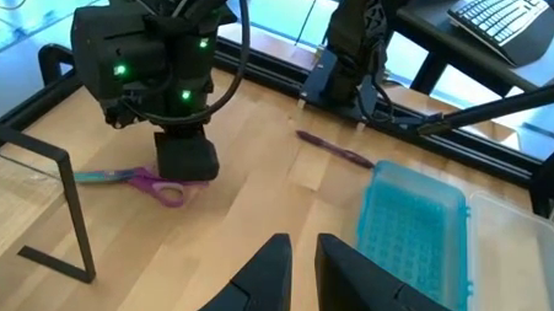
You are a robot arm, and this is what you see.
teleop check: sideways distance from claw to the purple-handled scissors? Answer in a sentence. It's 13.3 cm to the left.
How far back from the lens is the purple-handled scissors? Tell me briefly. 49.5 cm or so.
